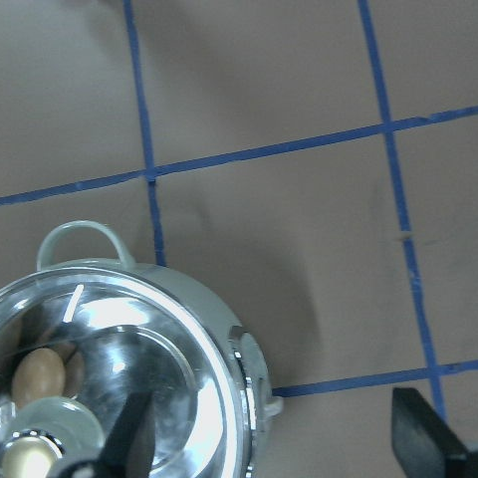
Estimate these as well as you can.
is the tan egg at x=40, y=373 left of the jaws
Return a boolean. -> true
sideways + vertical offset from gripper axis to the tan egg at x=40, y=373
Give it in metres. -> 0.183 to the left, then 0.080 down
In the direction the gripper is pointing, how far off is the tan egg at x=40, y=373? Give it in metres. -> 0.233
